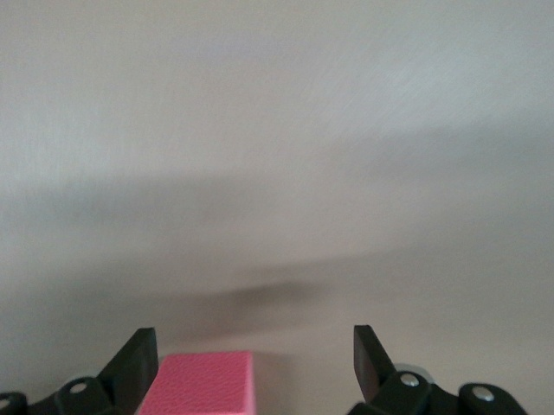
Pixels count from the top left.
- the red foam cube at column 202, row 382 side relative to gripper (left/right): Left
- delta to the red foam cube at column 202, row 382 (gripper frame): Left 1.5 inches, down 2.2 inches, forward 1.6 inches
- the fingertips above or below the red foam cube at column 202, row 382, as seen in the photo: Above
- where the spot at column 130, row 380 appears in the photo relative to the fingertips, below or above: Below
